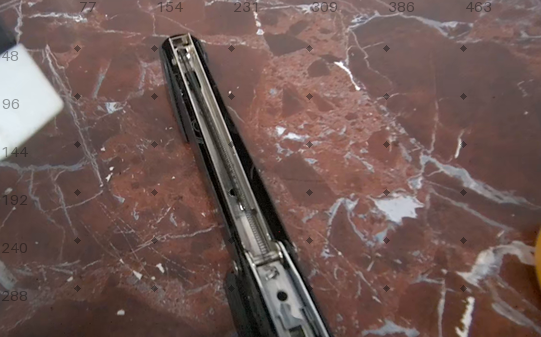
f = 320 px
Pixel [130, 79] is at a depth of 21.1 centimetres.
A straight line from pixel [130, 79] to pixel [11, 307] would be 15.0 centimetres long.
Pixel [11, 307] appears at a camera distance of 12.4 centimetres.
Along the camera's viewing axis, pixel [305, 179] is 18.3 centimetres out.
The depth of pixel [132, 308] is 13.4 centimetres.
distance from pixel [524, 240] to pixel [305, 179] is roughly 9.8 centimetres
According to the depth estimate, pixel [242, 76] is 22.3 centimetres from the camera.
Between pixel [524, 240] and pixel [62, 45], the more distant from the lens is pixel [62, 45].
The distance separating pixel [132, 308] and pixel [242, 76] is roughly 15.3 centimetres.
